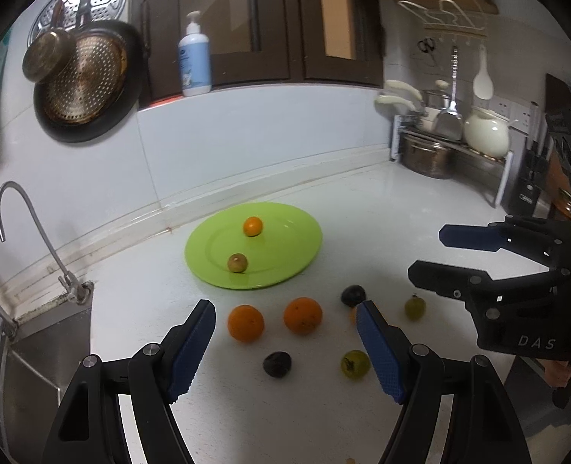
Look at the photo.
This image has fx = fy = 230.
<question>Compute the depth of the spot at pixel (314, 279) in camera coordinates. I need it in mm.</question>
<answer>302 mm</answer>
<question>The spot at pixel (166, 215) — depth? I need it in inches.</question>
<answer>16.2 in</answer>
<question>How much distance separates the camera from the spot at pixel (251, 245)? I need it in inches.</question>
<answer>14.3 in</answer>
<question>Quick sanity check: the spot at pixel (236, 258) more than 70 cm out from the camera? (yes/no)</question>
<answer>no</answer>
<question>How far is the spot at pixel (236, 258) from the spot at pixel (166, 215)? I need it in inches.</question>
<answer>8.4 in</answer>
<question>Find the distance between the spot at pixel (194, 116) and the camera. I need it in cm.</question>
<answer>36.7 cm</answer>
